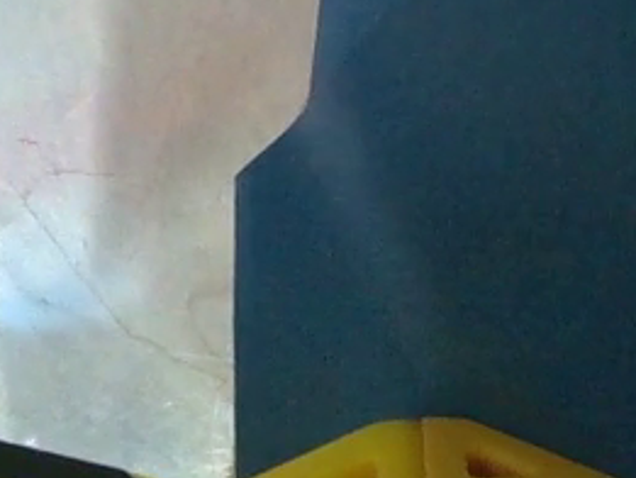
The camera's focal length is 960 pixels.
Find the real distance, not the image one, between point column 498, row 408 and point column 607, row 74. In cm, please.
3.3 cm

Tell me the distance from the viewpoint to point column 410, row 223. In cm, please.
8.5 cm

Does point column 493, row 13 sit beyond the 3 cm mark from the camera?
yes

Is point column 286, row 354 out past 6 cm from the camera?
yes

